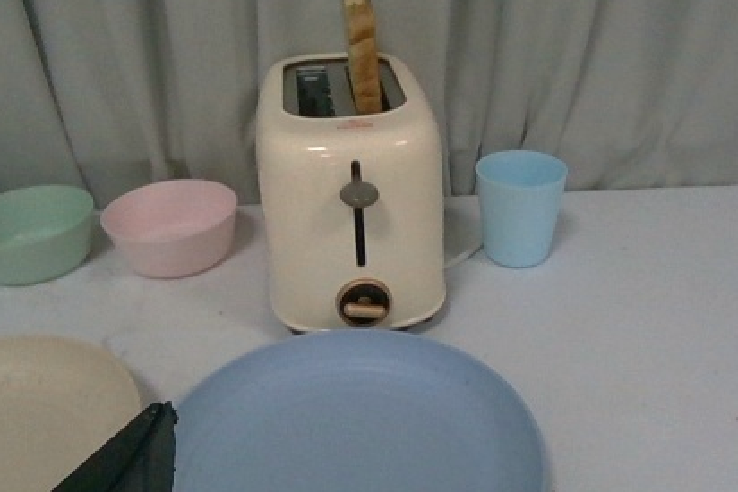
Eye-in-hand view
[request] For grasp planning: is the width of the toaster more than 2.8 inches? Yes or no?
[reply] Yes
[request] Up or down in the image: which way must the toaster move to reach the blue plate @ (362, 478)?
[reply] down
